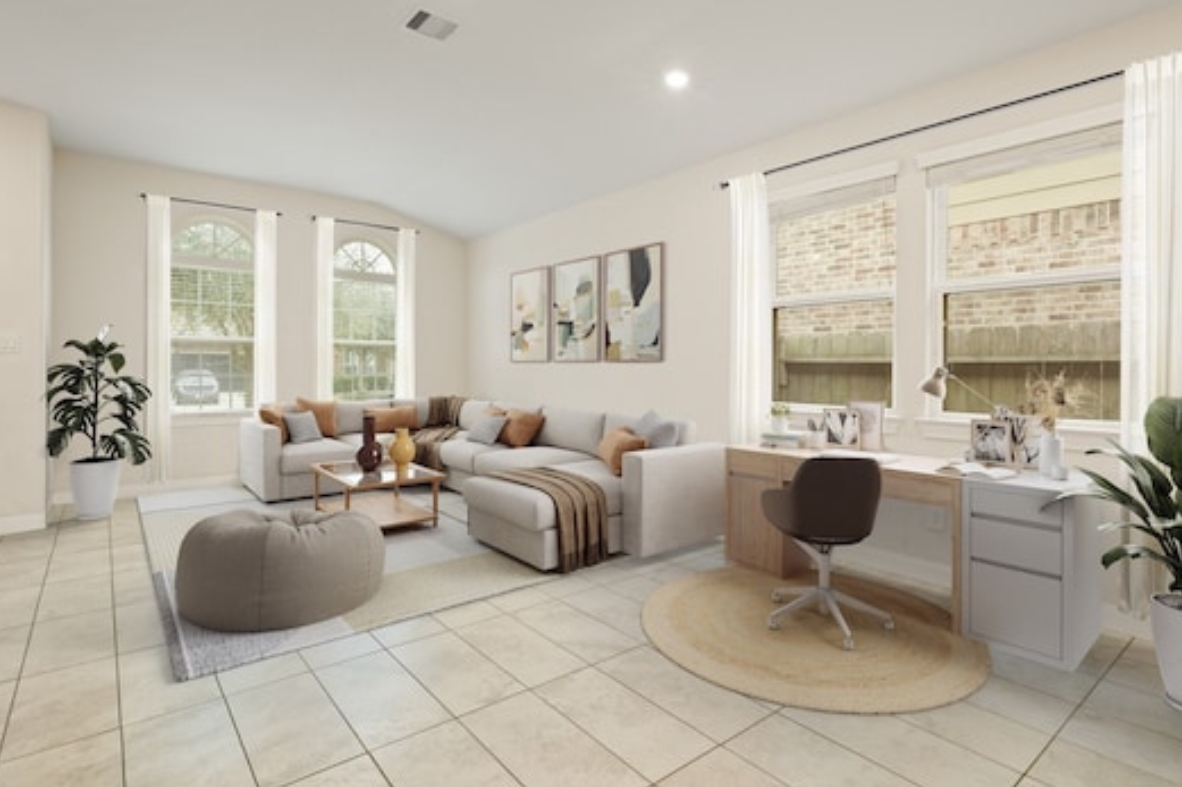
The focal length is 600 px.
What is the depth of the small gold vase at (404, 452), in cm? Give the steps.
Edge pixels: (399, 427), (405, 478)
True size ≈ 37.9 cm
Apparent size = √((405 - 399)² + (478 - 427)²) = 51 px
Distance = focal length × true size / apparent size = 600 × 37.9 / 51 = 445.9 cm
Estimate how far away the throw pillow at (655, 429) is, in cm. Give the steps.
Edge pixels: (632, 428), (679, 428)
True size ≈ 34.0 cm
Apparent size = 679 - 632 = 47 px
Distance = focal length × true size / apparent size = 600 × 34.0 / 47 = 434.0 cm
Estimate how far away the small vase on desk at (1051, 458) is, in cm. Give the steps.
Edge pixels: (1047, 430), (1052, 479)
True size ≈ 22.3 cm
Apparent size = √((1052 - 1047)² + (479 - 430)²) = 49 px
Distance = focal length × true size / apparent size = 600 × 22.3 / 49 = 273.1 cm
